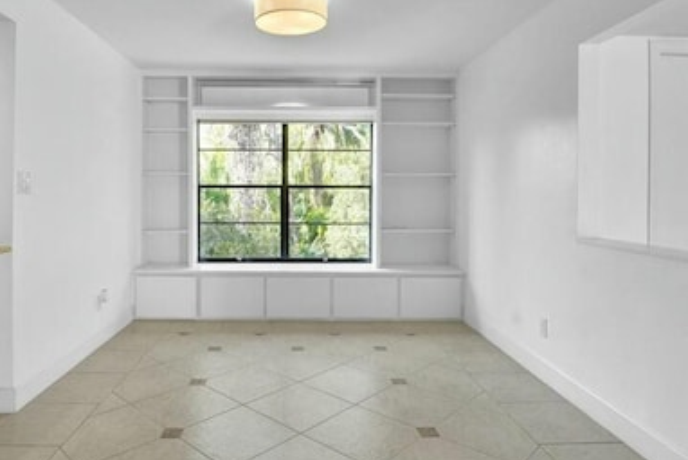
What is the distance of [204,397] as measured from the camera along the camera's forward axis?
124 inches

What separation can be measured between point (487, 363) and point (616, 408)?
3.79ft

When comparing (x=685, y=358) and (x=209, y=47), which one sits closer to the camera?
(x=685, y=358)

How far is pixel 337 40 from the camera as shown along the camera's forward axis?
4034 millimetres

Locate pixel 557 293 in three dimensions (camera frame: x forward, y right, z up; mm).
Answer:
(3447, 1390, -399)

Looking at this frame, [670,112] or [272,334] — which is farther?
[272,334]

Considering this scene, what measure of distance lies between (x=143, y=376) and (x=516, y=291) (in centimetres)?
289

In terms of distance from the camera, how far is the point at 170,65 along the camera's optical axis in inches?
187

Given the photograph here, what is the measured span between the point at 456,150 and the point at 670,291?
312 centimetres

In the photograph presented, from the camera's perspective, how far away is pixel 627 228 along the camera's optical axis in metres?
3.06

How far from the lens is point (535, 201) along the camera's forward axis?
12.0 ft

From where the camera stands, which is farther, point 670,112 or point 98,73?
point 98,73

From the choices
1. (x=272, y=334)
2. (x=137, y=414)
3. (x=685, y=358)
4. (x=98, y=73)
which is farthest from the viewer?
(x=272, y=334)

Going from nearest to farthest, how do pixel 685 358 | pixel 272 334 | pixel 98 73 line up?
pixel 685 358
pixel 98 73
pixel 272 334

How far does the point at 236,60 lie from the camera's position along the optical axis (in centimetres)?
460

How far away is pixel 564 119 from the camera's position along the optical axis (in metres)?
3.22

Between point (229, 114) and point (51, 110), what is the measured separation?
7.50ft

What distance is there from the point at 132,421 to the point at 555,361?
8.89 feet

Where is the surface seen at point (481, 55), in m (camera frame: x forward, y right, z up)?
(4.56, 1.25, 1.63)

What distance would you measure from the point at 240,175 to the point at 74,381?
9.22ft

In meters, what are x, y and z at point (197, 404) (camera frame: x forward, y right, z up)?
(3.03, -0.91, -1.06)

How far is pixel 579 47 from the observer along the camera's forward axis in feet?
9.87

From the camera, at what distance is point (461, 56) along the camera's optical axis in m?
4.68
